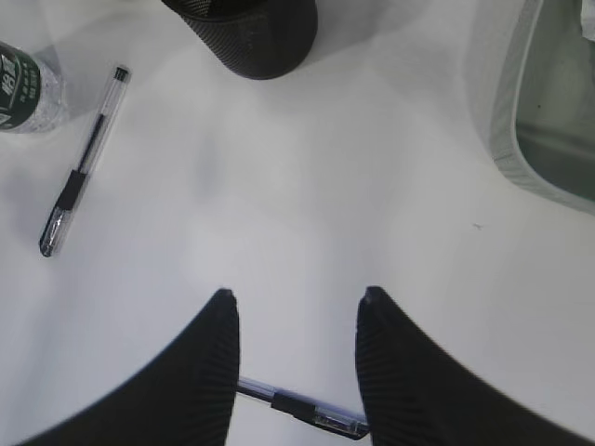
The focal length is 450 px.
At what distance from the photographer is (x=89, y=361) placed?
0.345 metres

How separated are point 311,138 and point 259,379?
17.4 centimetres

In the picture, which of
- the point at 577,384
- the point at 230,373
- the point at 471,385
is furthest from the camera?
the point at 577,384

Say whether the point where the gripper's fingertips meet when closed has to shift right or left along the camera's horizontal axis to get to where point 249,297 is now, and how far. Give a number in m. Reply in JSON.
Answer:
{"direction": "left", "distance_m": 0.035}

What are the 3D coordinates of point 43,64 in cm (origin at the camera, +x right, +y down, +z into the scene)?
(-18.7, -10.3, 33.6)

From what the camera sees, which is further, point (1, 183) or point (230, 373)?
point (1, 183)

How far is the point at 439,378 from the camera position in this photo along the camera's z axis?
0.251ft

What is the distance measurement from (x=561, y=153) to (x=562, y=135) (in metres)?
0.012

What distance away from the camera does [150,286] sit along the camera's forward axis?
33.8cm

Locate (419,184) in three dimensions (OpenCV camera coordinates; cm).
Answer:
(8.1, -1.4, 30.9)

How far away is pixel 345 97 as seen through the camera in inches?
12.52

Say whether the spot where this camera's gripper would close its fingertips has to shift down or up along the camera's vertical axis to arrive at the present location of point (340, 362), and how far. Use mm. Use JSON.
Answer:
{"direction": "down", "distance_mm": 83}

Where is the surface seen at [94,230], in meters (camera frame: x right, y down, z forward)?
(-0.155, 0.020, 0.346)

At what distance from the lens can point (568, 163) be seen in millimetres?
292

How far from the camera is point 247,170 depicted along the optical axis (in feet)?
1.075

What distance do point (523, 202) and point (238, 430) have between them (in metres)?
0.251

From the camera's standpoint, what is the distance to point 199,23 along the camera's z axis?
229 millimetres

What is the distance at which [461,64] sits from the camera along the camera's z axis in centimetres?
30.6

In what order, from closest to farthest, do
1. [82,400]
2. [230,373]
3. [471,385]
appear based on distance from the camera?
[471,385] → [230,373] → [82,400]

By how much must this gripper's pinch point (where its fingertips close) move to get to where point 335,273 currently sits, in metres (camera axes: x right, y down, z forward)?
(0.026, 0.022, 0.196)

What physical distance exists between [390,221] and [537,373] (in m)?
0.134

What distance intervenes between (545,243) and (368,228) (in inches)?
4.43

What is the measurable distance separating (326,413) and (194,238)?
153 millimetres

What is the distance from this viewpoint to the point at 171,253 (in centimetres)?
33.6

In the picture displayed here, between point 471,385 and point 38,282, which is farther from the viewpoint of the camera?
point 38,282

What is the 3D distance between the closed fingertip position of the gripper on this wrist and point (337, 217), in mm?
199
